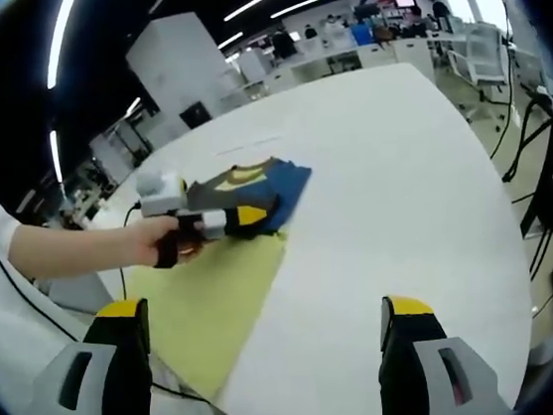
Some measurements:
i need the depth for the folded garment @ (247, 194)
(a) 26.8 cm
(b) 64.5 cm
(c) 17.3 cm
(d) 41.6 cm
(d) 41.6 cm

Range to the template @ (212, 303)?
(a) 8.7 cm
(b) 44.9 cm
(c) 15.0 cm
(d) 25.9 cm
(d) 25.9 cm

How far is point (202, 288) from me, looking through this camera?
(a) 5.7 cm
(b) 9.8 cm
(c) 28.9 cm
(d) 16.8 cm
(c) 28.9 cm

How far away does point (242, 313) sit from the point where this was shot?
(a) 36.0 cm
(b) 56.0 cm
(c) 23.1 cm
(c) 23.1 cm

